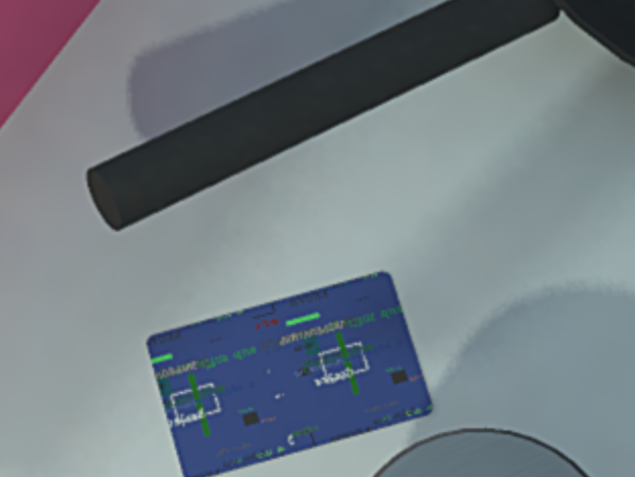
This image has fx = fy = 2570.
Q: Can you tell if the card near (289, 376) is more than 200 cm away from the camera? Answer yes or no.
A: No.
Q: Need depth of the surface at (463, 384) from the camera. (Unit: cm)
A: ~85.6 cm.
Q: Estimate the distance from the camera to the surface at (317, 108). (Unit: cm)
A: ~83.3 cm.
Q: How far from the camera would you say the surface at (491, 409) is? (Unit: cm)
A: ~85.2 cm.
